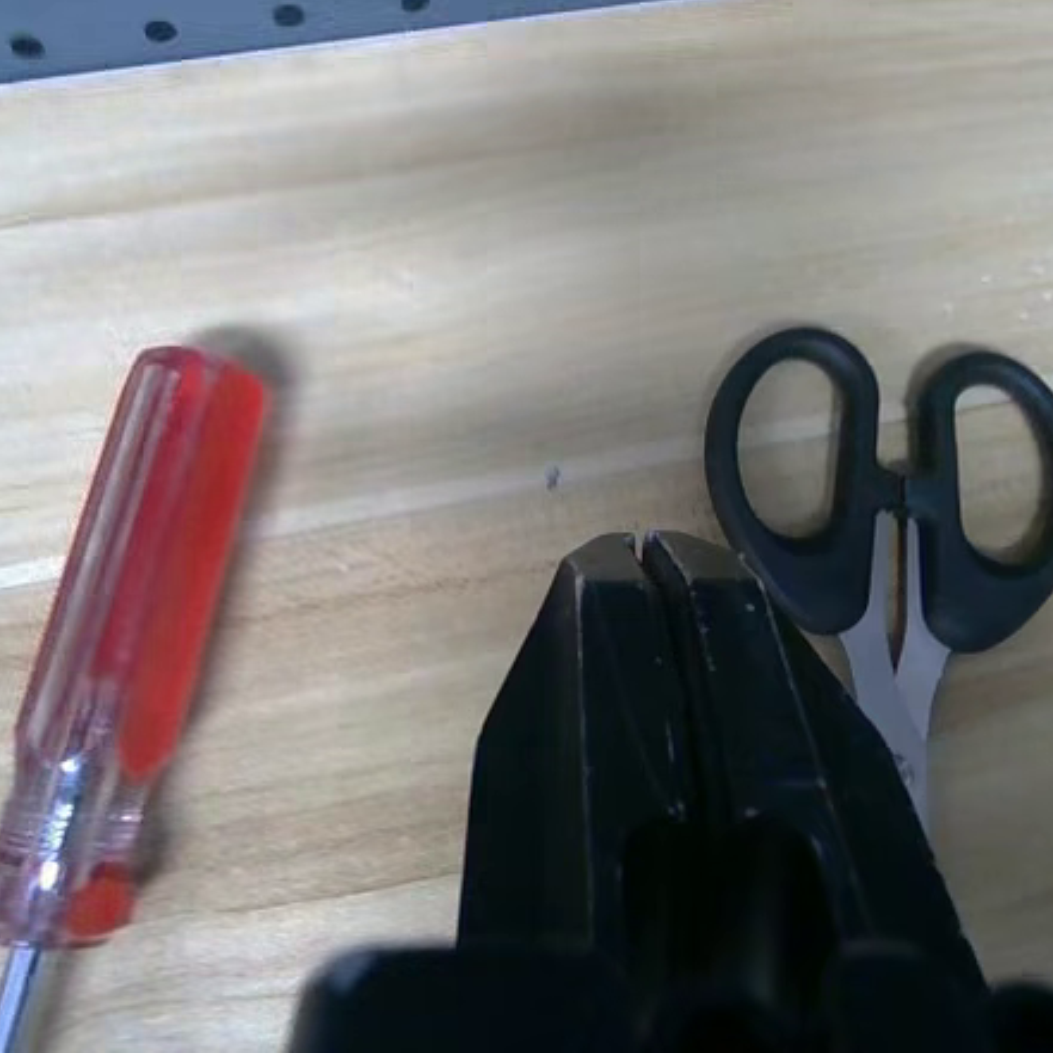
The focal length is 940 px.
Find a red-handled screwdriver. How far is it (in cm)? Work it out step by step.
Location: (120, 653)
Edges: (31, 680), (179, 727)
Size in the image = sqrt((179 - 31)**2 + (727 - 680)**2) = 155 px
Physical size ~ 2.2 cm
Depth = focal length * physical size / size in the image = 940 * 2.2 / 155 = 13.3 cm
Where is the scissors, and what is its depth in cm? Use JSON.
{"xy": [970, 598], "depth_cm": 15.2}
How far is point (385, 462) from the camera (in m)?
0.16
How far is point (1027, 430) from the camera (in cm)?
16.9
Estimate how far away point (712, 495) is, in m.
0.16
